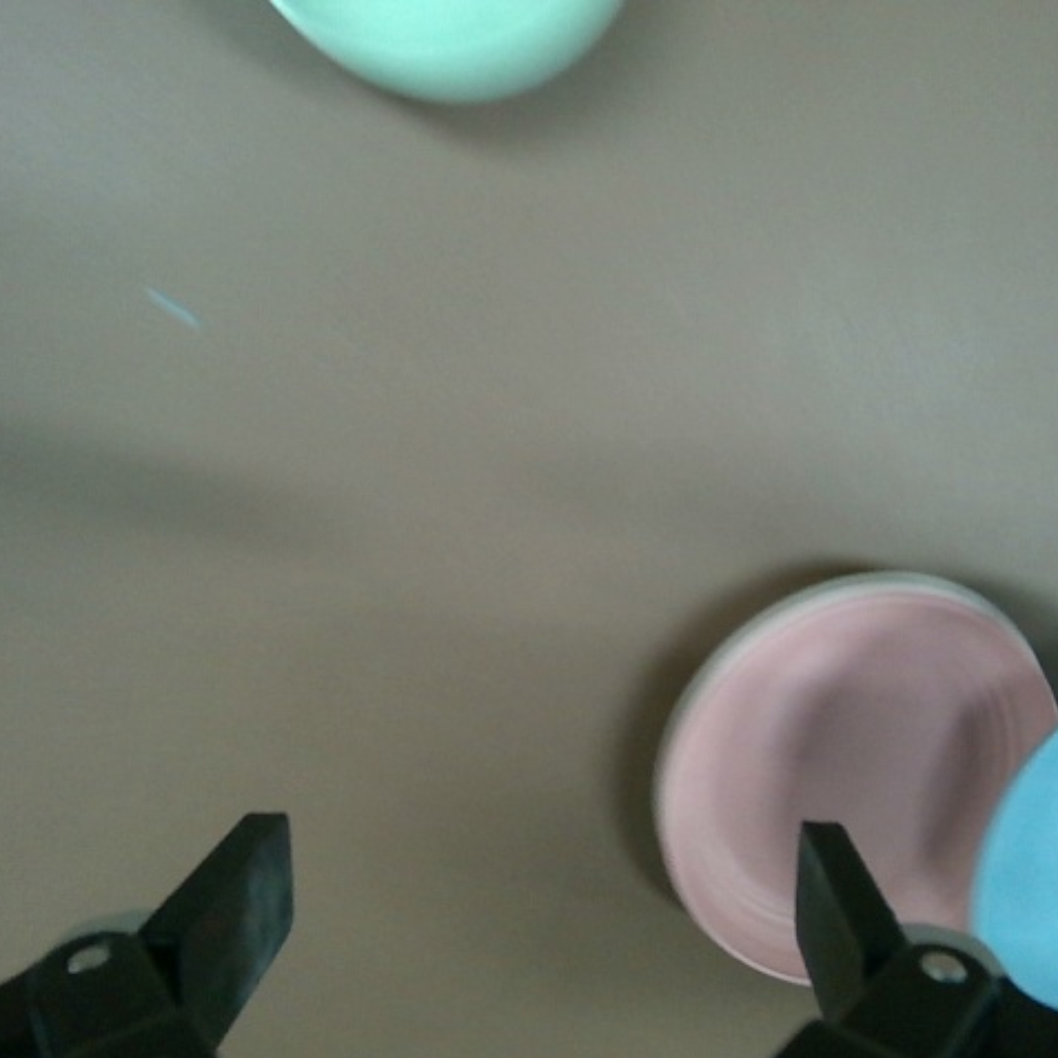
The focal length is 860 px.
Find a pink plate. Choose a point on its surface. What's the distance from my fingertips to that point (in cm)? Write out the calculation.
Where the fingertips would meet: pixel (545, 866), depth ≈ 16.4 cm
Pink plate: pixel (881, 704), depth ≈ 39.5 cm
Ahead = object depth - fingertip depth = 39.5 - 16.4 = 23.1 cm
Right of the fingertips ≈ 14.0 cm
Down from the fingertips ≈ 1.2 cm
Distance = √(ahead² + right² + down²) = √(23.1² + 14.0² + 1.2²) = 27.0 cm
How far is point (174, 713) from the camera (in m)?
0.362
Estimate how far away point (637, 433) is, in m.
0.362
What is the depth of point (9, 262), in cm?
30.8
